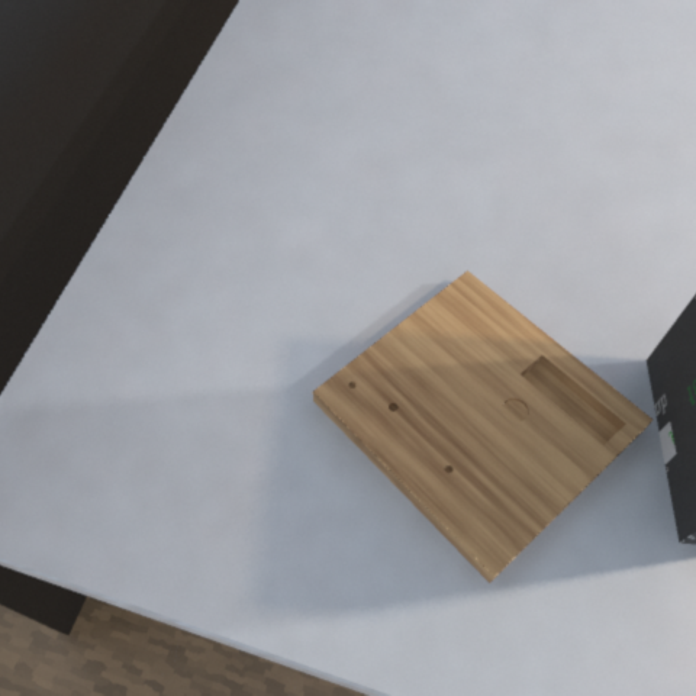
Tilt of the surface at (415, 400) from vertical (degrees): 90 degrees
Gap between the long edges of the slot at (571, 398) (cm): 2.6 centimeters
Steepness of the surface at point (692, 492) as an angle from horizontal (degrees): 90 degrees
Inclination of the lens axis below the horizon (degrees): 59 degrees
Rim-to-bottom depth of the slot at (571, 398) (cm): 1.3 centimeters
